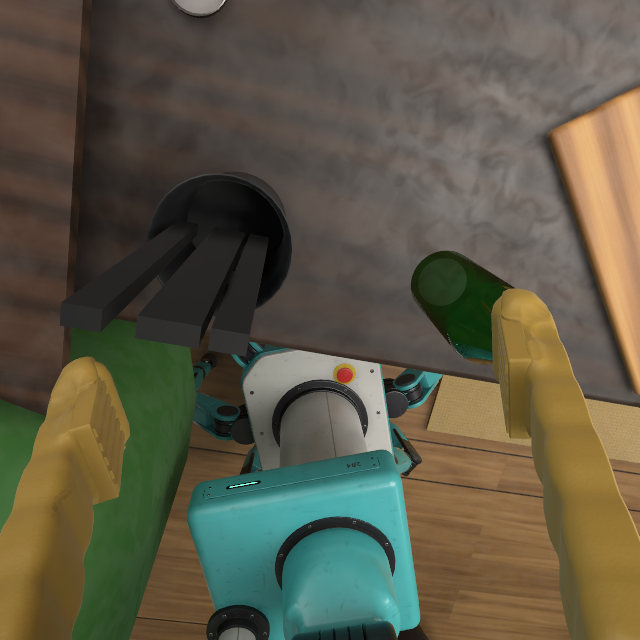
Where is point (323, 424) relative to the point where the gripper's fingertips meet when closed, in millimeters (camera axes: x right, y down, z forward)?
(12, 176, 777)

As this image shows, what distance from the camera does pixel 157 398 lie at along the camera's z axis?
0.729 m

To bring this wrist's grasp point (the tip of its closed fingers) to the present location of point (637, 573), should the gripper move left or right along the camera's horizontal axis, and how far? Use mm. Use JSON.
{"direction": "right", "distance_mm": 52}

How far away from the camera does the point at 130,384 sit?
0.687 meters

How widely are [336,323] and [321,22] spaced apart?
286mm

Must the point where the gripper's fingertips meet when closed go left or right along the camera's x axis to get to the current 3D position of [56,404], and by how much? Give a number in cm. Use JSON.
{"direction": "left", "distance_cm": 7.3}

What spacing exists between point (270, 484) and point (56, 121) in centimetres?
49.7

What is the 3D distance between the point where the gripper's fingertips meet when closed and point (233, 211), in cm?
36.6

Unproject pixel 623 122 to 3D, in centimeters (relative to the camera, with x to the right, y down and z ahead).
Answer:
(28.8, -18.8, 49.5)

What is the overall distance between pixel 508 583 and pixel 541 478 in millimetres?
2037

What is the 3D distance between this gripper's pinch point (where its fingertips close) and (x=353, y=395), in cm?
93.8

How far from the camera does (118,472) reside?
0.151 m

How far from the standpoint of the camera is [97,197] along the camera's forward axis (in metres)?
0.503

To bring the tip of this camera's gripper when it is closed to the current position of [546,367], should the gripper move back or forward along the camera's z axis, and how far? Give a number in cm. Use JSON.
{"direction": "back", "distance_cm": 4.5}

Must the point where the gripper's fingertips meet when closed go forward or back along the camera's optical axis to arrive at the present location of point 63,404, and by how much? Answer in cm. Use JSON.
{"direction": "back", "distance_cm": 2.2}

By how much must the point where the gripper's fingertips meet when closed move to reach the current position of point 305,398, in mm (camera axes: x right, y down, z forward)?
(-24, 145, 887)

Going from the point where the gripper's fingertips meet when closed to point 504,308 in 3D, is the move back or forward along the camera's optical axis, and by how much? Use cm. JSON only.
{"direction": "back", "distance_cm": 2.0}

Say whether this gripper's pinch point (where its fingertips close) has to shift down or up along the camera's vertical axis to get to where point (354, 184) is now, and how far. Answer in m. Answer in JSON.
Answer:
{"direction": "up", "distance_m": 0.149}

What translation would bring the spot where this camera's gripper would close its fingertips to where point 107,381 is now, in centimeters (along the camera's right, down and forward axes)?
(-6.2, 0.4, -1.0)

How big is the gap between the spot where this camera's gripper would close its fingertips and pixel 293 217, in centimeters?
36.4
